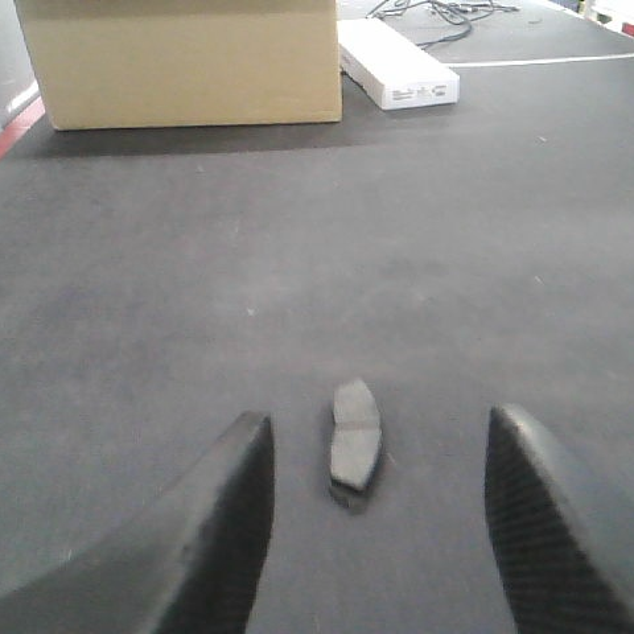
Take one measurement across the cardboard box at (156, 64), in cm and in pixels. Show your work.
Physical span ≈ 45.3 cm
Edges: (33, 64), (337, 64)
Apparent span = 337 - 33 = 304 px
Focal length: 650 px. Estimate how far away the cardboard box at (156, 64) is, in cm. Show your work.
Distance = focal length · physical span / apparent span = 650 · 45.3 / 304 = 96.9 cm
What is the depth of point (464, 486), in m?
0.427
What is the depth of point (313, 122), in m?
1.075
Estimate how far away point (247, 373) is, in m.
0.528
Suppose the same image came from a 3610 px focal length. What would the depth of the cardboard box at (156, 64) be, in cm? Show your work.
Distance = focal length · physical span / apparent span = 3610 · 45.3 / 304 = 537.9 cm
